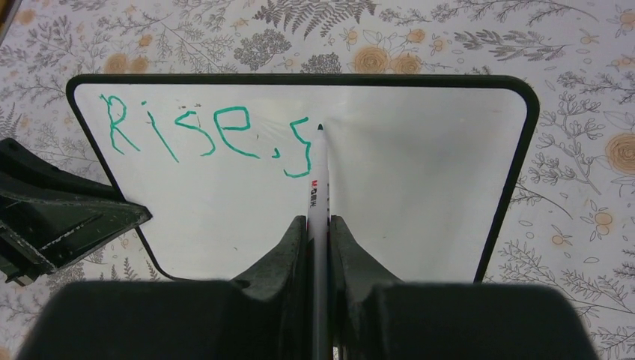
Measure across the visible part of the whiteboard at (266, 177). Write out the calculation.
Physical span ≈ 29.9 cm
Endpoints: (109, 176), (514, 179)
Apparent span = √((514 - 109)² + (179 - 176)²) = 405 px
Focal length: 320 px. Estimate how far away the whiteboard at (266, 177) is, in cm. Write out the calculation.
Depth = focal length × physical span / apparent span = 320 × 29.9 / 405 = 23.6 cm
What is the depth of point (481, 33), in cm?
34.5
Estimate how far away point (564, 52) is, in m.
0.321
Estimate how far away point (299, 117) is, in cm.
19.9
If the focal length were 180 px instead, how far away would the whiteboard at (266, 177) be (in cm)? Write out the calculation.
Depth = focal length × physical span / apparent span = 180 × 29.9 / 405 = 13.3 cm
